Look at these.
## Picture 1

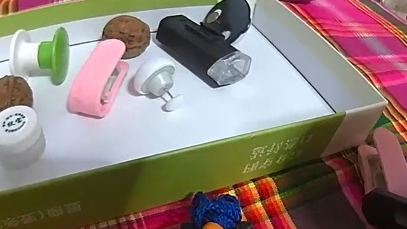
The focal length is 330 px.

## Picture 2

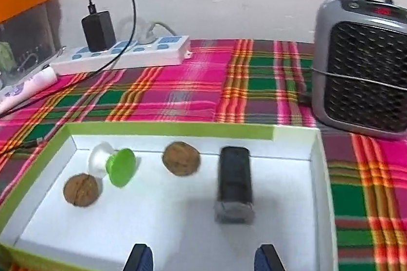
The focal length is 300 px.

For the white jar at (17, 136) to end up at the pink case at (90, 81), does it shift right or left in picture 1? right
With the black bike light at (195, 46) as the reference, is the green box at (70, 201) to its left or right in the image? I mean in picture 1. left
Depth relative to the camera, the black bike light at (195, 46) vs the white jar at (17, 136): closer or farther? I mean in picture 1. farther
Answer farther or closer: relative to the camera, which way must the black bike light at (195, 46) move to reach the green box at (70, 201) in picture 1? closer
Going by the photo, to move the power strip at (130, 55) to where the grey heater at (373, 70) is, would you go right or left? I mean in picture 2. right
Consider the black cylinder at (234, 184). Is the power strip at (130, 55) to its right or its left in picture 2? left
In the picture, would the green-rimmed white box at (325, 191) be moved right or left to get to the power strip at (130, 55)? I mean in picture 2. left
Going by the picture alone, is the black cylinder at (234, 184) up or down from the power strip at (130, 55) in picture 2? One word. down
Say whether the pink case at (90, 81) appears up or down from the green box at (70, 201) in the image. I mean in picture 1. up
